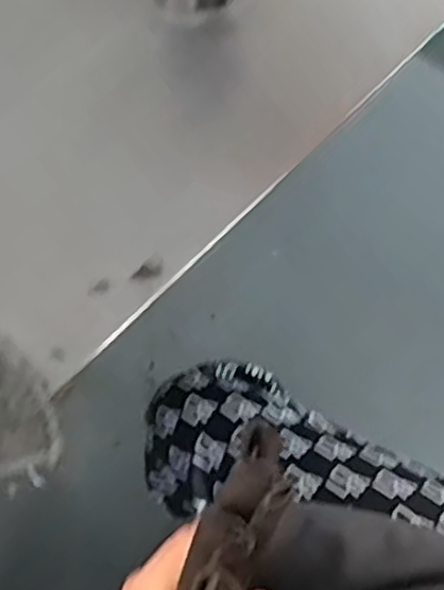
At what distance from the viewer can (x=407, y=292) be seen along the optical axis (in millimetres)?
1257

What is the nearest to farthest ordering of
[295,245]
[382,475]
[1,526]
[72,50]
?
[72,50] < [382,475] < [1,526] < [295,245]

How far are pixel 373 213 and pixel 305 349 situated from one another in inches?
10.94

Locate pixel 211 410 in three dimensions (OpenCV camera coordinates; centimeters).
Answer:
(-0.7, 9.2, 56.2)

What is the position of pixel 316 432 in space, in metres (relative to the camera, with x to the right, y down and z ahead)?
(0.074, 0.108, 0.546)

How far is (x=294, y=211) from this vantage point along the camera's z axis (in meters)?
1.263

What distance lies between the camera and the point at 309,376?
131.5 cm

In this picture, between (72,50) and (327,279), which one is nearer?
(72,50)

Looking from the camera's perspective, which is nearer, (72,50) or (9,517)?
(72,50)

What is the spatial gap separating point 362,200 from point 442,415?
0.416 metres

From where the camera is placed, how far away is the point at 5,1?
36.0 centimetres

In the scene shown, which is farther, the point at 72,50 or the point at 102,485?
the point at 102,485

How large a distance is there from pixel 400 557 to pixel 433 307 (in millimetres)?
859

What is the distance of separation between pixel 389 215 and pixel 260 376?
67.5 centimetres

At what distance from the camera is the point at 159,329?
1.231 m

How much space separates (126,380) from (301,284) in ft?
1.165

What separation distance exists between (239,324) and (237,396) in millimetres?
732

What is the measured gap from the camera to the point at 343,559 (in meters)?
0.456

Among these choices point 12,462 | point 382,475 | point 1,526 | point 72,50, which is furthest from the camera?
point 1,526

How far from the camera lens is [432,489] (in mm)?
498

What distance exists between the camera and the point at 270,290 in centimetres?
129.9

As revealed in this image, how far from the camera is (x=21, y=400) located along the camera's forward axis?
0.262 m

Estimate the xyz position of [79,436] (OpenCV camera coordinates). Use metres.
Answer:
(-0.238, 0.239, 1.203)
